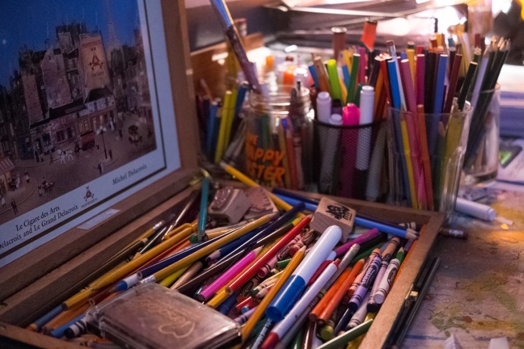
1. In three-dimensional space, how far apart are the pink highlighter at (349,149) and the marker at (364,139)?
approx. 2.2 cm
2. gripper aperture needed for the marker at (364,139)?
approx. 1.3 cm
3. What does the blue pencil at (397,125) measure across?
approx. 0.6 cm
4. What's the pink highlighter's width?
approx. 1.7 cm
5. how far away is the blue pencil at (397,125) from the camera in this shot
approx. 90.1 cm
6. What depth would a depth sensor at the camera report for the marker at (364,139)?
approx. 94.2 cm
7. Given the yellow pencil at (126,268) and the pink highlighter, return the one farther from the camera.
the pink highlighter
